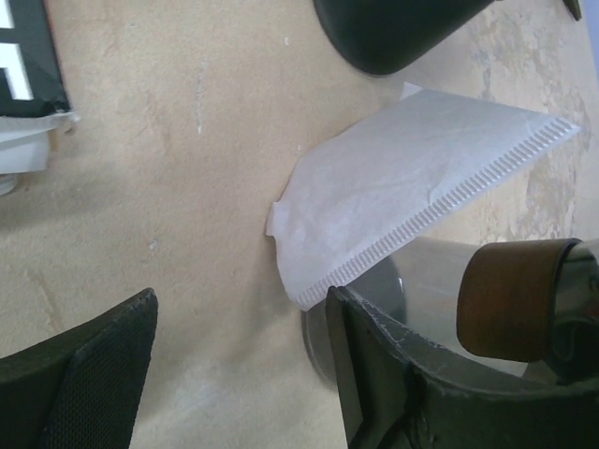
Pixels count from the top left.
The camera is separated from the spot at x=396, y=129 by 18.6cm.
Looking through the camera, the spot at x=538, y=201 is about 41.1cm away.
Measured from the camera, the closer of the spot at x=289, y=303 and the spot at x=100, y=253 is the spot at x=100, y=253.
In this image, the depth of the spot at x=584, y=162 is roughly 51.7cm.
